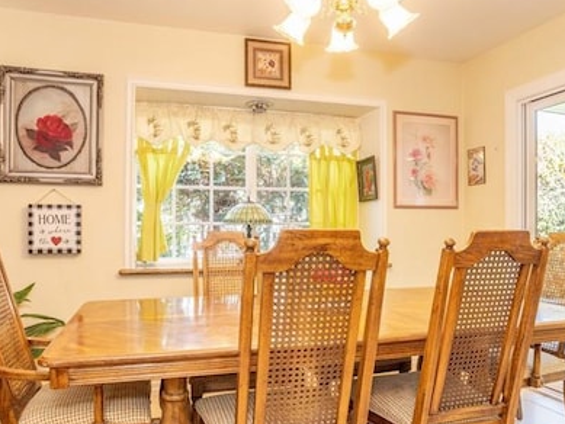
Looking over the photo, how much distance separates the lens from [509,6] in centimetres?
307

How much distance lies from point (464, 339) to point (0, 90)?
3017mm

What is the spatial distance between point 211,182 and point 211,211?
232 mm

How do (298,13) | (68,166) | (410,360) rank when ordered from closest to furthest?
(298,13) < (410,360) < (68,166)

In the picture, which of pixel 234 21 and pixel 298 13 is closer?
pixel 298 13

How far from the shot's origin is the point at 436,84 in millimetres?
3992

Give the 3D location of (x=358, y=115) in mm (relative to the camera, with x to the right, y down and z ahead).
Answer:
(628, -799, 3986)

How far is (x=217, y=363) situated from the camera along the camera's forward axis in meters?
1.42

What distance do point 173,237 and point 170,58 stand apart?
1.29 m

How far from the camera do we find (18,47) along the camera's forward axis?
3044mm

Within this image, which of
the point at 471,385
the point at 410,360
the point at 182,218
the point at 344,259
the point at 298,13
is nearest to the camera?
the point at 344,259

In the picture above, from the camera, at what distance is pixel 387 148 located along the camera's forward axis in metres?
3.80

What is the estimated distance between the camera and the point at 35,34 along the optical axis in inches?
121

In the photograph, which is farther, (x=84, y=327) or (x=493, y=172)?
(x=493, y=172)

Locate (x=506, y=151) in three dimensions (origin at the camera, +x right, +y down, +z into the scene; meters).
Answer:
(1.67, -0.44, 3.56)

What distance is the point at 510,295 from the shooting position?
1.57m

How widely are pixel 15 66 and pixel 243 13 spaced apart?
58.8 inches

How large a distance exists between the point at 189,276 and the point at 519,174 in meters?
2.53

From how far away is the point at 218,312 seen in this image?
6.60 ft

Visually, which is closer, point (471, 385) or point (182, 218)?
point (471, 385)

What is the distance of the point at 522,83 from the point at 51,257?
11.4 feet

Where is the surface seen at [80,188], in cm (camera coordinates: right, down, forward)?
(-134, -15, 311)

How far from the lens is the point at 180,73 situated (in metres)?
3.34
